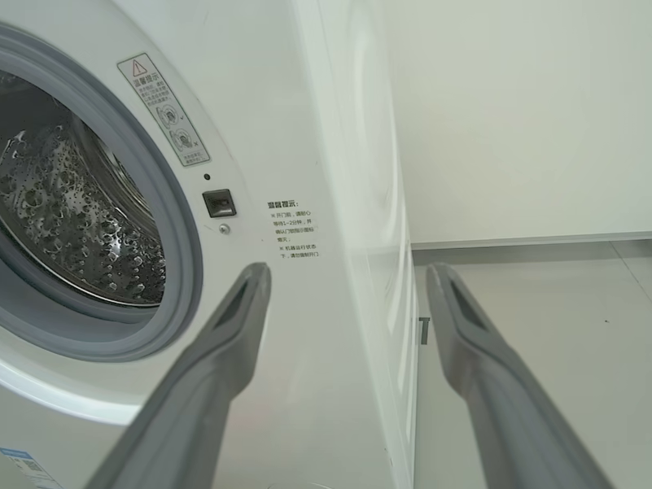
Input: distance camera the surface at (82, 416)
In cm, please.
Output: roughly 43.1 cm
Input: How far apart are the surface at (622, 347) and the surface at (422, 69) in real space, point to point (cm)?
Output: roughly 60.5 cm
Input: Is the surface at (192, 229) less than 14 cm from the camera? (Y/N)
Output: N
